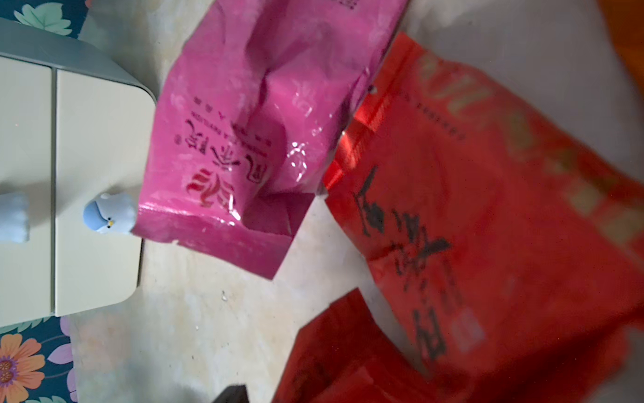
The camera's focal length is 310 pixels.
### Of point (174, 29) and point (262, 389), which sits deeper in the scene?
point (174, 29)

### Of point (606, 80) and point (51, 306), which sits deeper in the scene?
point (51, 306)

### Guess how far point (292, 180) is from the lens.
about 10.8 cm

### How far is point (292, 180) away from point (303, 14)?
about 4.8 cm

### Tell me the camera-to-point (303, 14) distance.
about 10.2 cm

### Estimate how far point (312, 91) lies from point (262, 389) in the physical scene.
about 13.7 cm

